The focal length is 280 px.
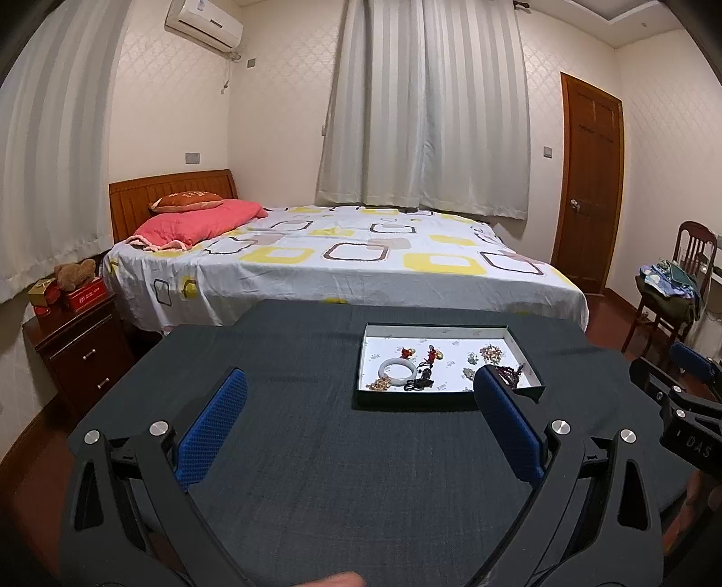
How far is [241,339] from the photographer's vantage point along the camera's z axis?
57.6 centimetres

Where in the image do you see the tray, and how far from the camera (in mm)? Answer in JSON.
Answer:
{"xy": [415, 402], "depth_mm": 407}

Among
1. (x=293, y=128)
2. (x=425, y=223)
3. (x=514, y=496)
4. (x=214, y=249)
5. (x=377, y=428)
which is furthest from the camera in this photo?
(x=293, y=128)

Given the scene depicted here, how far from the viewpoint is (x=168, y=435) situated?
0.061 meters

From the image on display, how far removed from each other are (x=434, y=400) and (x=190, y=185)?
2.045 metres

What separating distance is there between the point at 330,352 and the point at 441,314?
0.340 meters

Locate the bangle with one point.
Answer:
(397, 371)

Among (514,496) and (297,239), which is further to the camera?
(297,239)

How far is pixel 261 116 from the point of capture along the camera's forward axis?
191.4 centimetres

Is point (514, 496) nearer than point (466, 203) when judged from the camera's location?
Yes

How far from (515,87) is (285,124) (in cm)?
190.5

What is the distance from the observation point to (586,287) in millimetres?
2100

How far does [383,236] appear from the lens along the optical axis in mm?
1226

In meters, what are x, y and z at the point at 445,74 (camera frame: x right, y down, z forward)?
(0.634, -1.638, 1.552)

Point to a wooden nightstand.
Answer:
(77, 348)

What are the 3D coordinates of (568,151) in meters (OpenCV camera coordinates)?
(1.765, -1.201, 1.654)

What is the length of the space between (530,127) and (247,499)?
2.605 metres

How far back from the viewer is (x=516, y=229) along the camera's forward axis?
6.620 feet

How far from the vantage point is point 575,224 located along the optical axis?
188.6cm

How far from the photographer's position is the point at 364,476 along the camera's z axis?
30.0 cm
